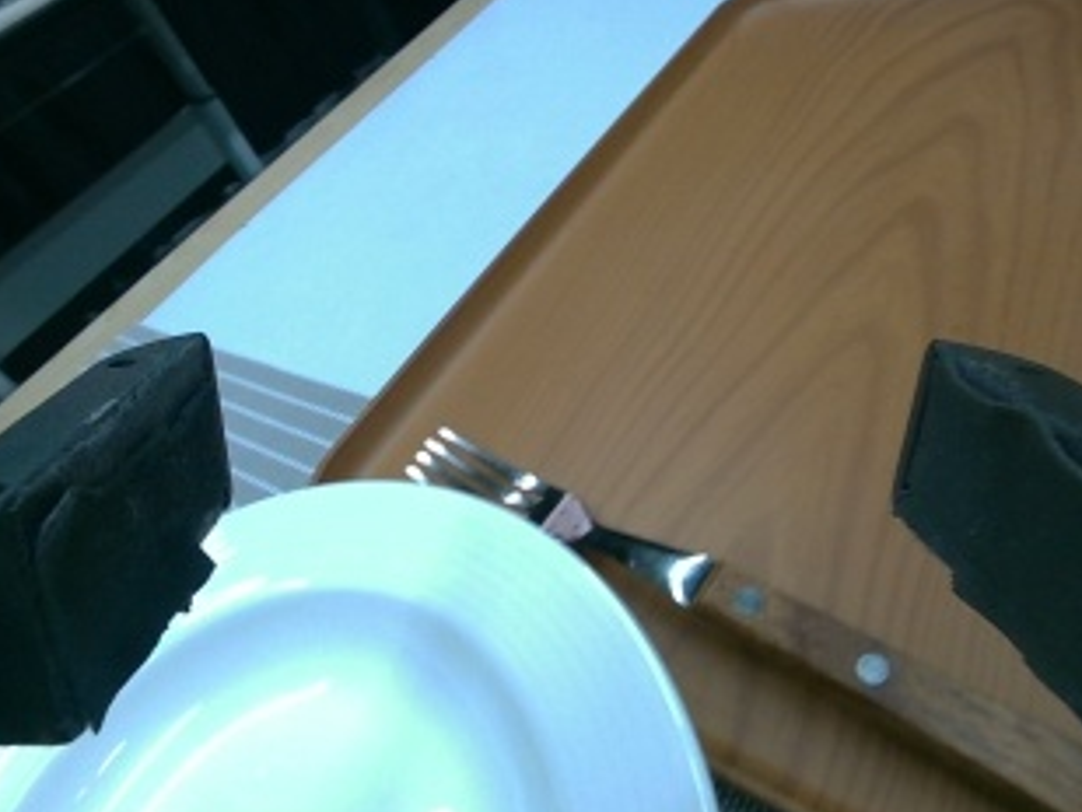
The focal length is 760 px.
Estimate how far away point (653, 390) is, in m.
0.24
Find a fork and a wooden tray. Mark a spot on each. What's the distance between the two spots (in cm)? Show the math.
Fork: at (1006, 747), depth ≈ 13.2 cm
Wooden tray: at (912, 166), depth ≈ 27.0 cm
Gap across the image ≈ 15.6 cm
Depth gap = 27.0 - 13.2 = 13.8 cm
Total distance = √(gap across the image² + depth gap²) = √(15.6² + 13.8²) = 20.8 cm
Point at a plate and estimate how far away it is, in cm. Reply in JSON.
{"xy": [400, 673], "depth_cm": 19.4}
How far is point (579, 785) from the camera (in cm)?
14.6
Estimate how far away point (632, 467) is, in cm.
22.3
